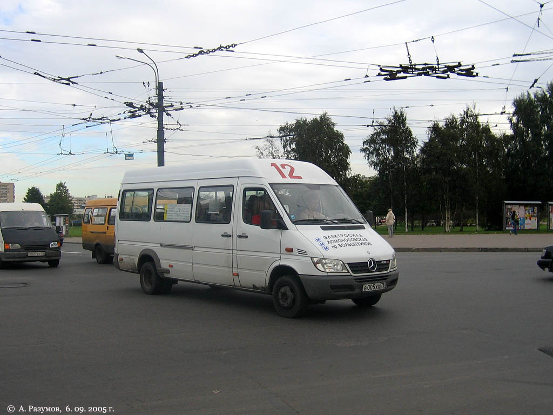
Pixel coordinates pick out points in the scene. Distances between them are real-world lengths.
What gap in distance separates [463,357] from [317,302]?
2951mm

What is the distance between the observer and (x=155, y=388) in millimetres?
5301

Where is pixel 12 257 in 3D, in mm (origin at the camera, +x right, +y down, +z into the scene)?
(-8487, 1604, 18484)

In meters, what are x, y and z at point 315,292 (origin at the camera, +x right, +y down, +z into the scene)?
(0.57, 1.23, 8.38)

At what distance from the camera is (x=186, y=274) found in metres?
10.8

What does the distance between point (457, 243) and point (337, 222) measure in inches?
787

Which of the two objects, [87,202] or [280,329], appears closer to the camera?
[280,329]

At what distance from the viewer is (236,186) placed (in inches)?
392

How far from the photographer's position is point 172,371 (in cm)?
591

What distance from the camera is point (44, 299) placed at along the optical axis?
11469mm

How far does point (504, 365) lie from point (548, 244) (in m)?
22.4

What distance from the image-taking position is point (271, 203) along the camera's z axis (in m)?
9.25

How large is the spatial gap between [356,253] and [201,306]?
10.6ft

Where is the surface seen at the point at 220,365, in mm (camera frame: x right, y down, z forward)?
(-607, 1692, 6188)

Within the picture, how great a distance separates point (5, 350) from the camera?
6.91m

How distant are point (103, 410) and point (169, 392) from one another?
661 mm

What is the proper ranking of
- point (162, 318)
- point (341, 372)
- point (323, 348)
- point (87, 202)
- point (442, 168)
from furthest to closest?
point (442, 168), point (87, 202), point (162, 318), point (323, 348), point (341, 372)

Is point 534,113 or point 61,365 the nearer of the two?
point 61,365

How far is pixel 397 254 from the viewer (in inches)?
903

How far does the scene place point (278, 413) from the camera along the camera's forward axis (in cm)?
463

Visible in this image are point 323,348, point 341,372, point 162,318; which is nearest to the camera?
point 341,372

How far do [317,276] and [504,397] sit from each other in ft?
12.2

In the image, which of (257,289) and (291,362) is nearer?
(291,362)
